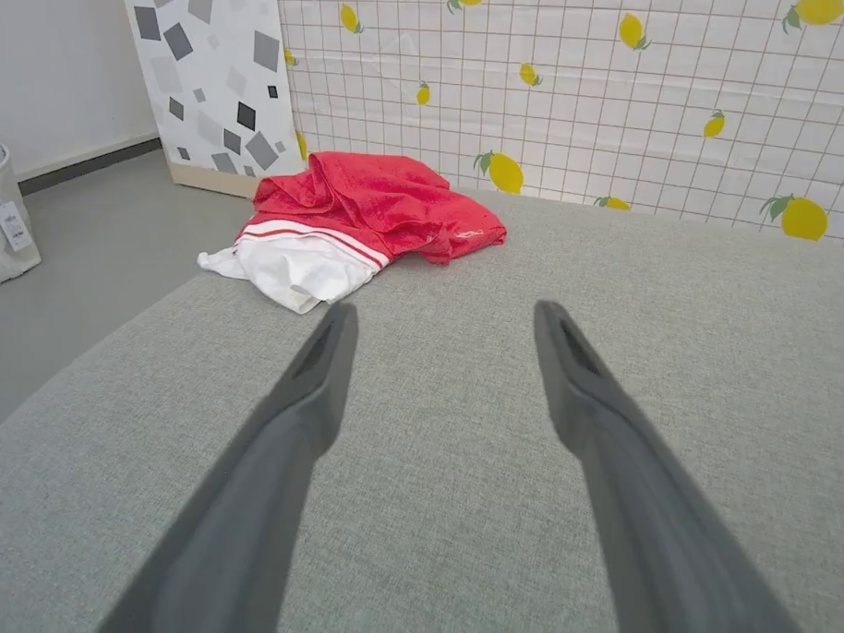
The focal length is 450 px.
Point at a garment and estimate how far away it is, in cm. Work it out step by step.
Pixel: (348, 214)
Edges: (204, 269), (448, 185)
Size in pixels = sqrt((448 - 204)^2 + (269 - 185)^2) = 258 px
True size ≈ 23.4 cm
Depth = focal length * true size / size in pixels = 450 * 23.4 / 258 = 40.8 cm
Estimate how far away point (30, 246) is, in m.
1.061
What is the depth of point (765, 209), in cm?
84.9
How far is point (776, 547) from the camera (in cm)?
18.7
